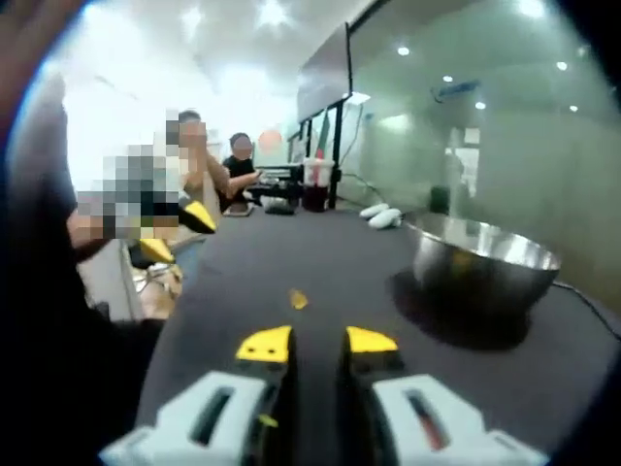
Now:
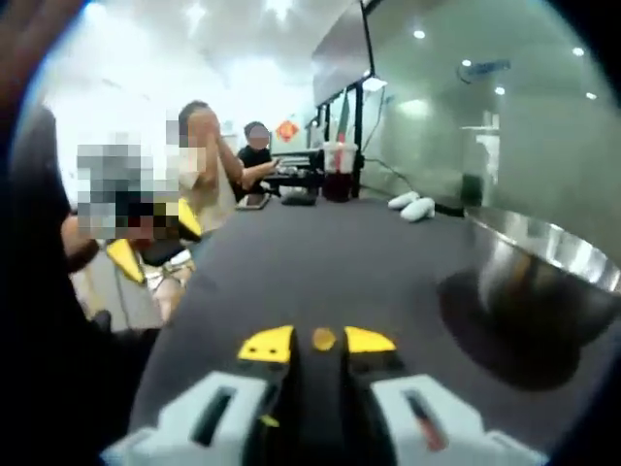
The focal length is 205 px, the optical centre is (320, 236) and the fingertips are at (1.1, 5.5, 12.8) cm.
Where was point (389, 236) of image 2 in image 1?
[357, 241]
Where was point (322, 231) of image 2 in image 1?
[301, 236]
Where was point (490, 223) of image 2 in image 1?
[422, 226]
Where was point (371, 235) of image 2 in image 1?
[341, 240]
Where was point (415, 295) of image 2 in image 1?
[386, 292]
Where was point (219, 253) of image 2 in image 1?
[213, 257]
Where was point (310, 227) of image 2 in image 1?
[292, 234]
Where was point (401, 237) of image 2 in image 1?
[369, 243]
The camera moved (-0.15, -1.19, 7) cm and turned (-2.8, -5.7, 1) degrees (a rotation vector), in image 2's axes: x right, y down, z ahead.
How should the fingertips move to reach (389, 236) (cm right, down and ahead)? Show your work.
Match in image 1: (357, 241)
Lens distortion: too large to triangulate
Depth by eye ≈ 34.3 cm
Right of the camera ≈ 12.1 cm
Down from the camera ≈ 0.0 cm
From the fingertips = (right, down, depth) - fingertips = (12.1, 0.0, 34.3) - (1.1, 5.5, 12.8) = (11.0, -5.5, 21.5) cm
Between the fingers? no
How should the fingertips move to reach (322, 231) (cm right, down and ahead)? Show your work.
Match in image 1: (301, 236)
Lens distortion: small
Corrected for the turn = (301, 236) rotated by (2.8, 5.7, -1) degrees = (321, 226)
Shift in y = 226 - 231 = -5 px, too small to triangulate
Depth by eye ≈ 35.6 cm
Right of the camera = (x - centre x) × depth / focal length = (322 - 320) × 35.6 / 205 = 0.3 cm
Down from the camera = (y - centre y) × depth / focal length = (231 - 236) × 35.6 / 205 = -0.9 cm
From the fingertips = (right, down, depth) - fingertips = (0.3, -0.9, 35.6) - (1.1, 5.5, 12.8) = (-0.8, -6.4, 22.8) cm
Between the fingers? no
